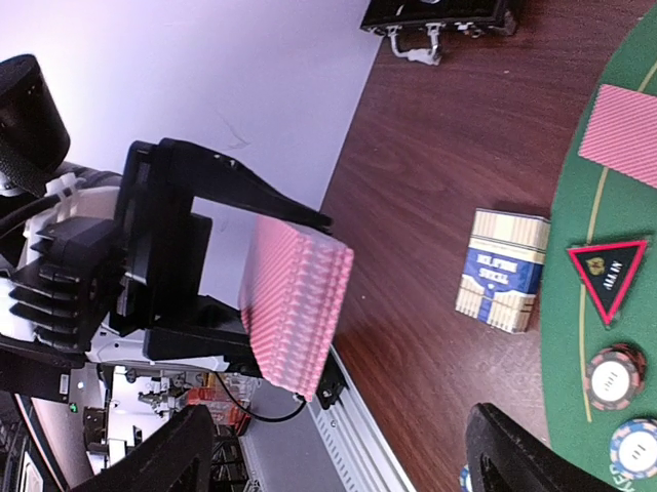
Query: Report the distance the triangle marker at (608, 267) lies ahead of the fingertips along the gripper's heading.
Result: 97 millimetres more.
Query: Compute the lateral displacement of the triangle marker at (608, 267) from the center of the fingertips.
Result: 179 millimetres to the right, roughly.
